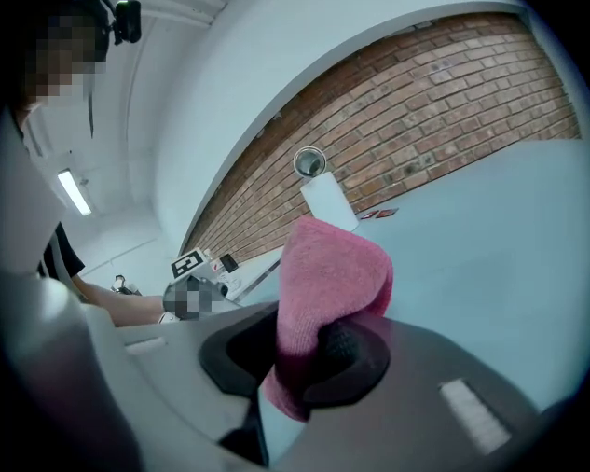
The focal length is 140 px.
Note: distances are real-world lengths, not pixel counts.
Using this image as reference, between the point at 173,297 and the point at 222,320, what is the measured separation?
16.2 cm

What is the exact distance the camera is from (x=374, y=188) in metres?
0.562

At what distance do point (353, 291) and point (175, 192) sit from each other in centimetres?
204.8

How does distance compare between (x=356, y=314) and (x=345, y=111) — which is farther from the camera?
(x=345, y=111)

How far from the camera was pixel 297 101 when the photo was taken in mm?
552

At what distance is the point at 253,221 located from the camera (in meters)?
1.037

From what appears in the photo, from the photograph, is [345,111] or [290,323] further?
[345,111]

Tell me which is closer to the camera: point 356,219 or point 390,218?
point 390,218

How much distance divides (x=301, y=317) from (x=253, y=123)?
2.767 feet

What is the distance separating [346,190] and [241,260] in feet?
3.735

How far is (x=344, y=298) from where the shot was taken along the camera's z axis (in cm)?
7.4

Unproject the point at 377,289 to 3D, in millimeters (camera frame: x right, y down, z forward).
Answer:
(52, 34, 79)

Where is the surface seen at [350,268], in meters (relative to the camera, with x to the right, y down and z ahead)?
(0.035, 0.020, 0.084)

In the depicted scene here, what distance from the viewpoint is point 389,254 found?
224 millimetres

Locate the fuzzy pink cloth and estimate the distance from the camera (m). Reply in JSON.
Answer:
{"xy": [327, 278], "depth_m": 0.083}

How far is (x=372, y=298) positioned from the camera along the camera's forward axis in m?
0.077

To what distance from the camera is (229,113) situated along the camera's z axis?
61.9 cm

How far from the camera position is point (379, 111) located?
0.414 m
